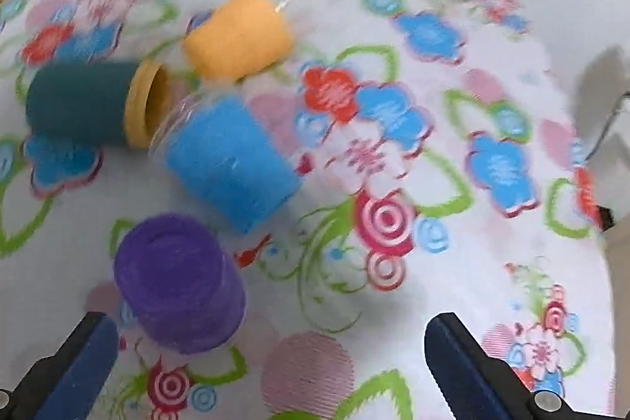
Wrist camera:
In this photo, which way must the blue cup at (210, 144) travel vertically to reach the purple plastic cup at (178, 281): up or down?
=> down
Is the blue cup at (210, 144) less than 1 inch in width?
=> no
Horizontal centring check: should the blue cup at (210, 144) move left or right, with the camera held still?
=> right
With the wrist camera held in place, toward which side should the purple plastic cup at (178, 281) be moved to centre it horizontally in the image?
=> right
